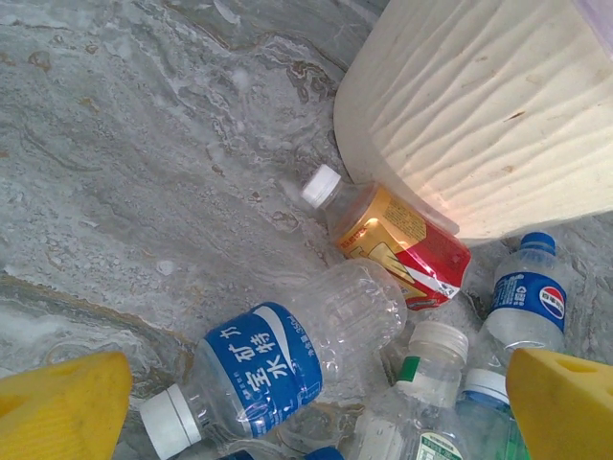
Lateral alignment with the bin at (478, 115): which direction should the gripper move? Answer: right
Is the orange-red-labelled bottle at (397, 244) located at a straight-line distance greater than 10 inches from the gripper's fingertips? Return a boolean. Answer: false
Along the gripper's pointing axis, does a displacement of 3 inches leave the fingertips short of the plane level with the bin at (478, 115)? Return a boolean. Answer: true
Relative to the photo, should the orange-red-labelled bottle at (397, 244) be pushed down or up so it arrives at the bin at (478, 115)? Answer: up
